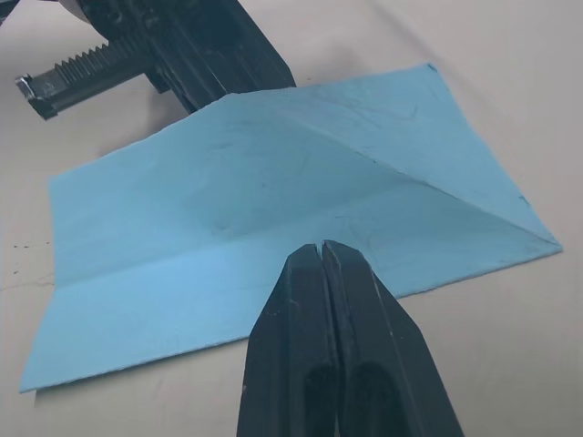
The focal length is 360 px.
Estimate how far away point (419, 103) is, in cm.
12.9
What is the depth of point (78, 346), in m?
0.101
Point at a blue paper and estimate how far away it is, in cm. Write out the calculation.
Position in the image: (178, 228)
Opposite edges: (55, 263), (488, 151)
Size in the image = sqrt((488 - 55)^2 + (263 - 151)^2) = 447 px
Physical size: about 14.9 cm
Distance = focal length * physical size / size in the image = 360 * 14.9 / 447 = 12.0 cm
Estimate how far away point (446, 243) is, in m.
0.101
